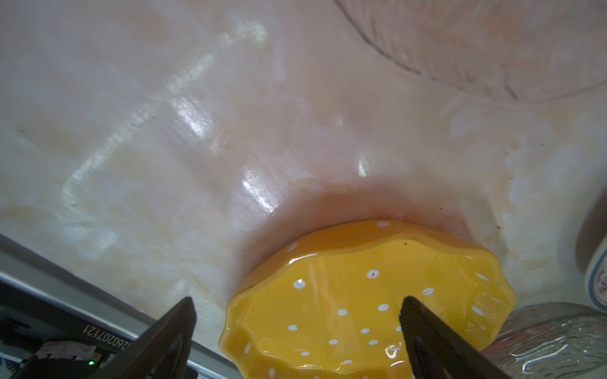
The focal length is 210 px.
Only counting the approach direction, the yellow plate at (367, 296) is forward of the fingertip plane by 3.9 cm.
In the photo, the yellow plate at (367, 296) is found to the right of the gripper.
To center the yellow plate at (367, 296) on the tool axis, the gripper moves 5.0 cm right and 4.4 cm down.
